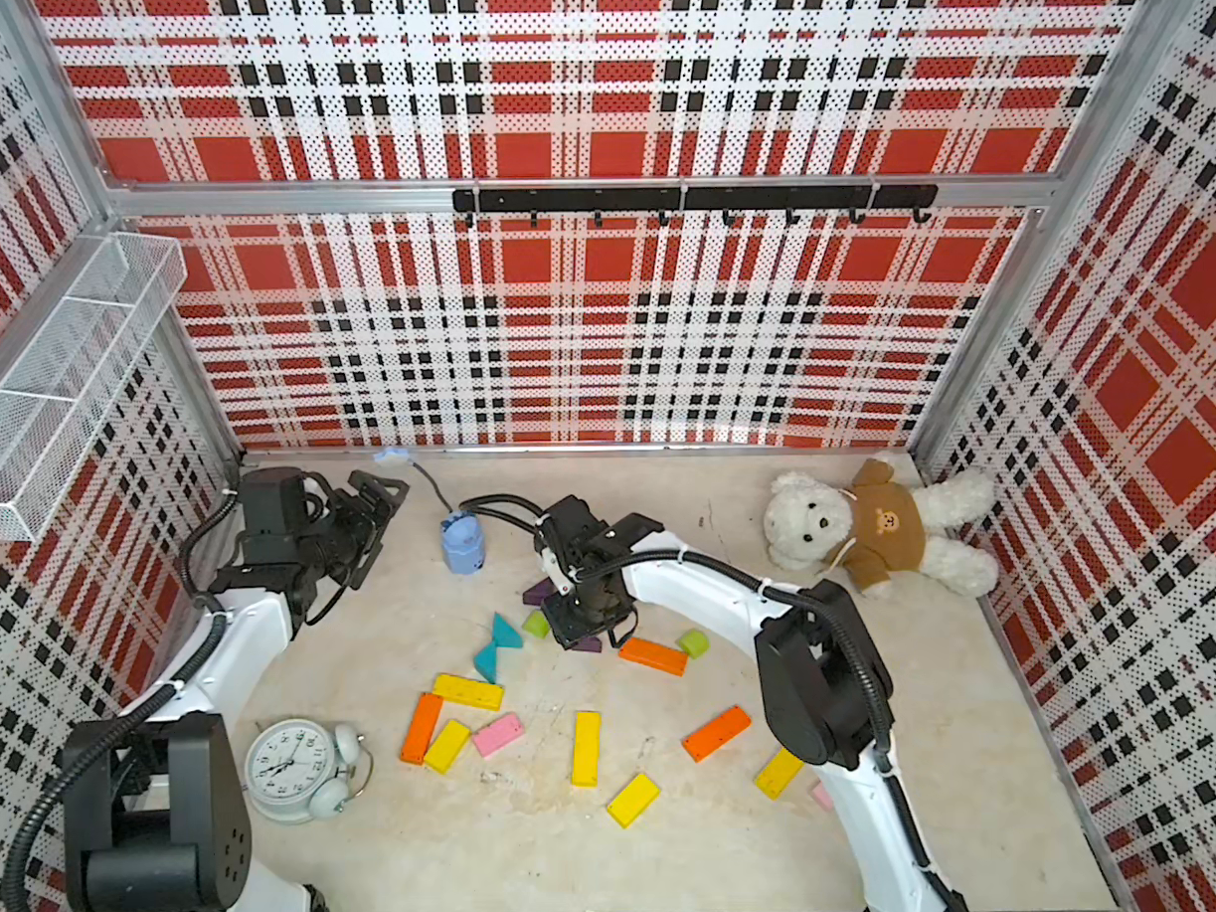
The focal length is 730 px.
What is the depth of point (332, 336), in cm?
110.8
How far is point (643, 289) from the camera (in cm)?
105.4
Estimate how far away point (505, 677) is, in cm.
97.9
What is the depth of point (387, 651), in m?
0.997
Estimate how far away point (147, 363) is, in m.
1.044
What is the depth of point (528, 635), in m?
1.012
